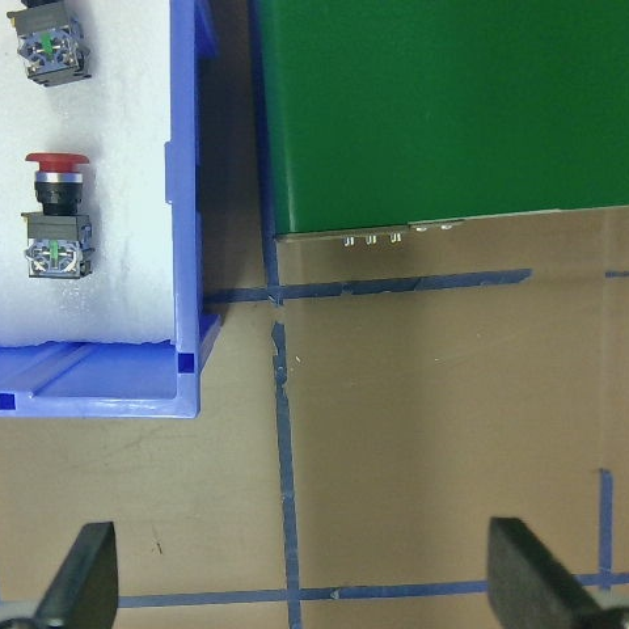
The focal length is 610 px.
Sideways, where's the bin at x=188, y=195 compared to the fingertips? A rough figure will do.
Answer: Should be 44 mm left.
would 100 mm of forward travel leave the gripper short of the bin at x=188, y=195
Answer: yes
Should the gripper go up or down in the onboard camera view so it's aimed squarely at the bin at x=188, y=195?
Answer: Shift up.
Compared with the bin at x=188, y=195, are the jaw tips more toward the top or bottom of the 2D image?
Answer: The jaw tips are nearer the bottom of the 2D image than the bin at x=188, y=195.
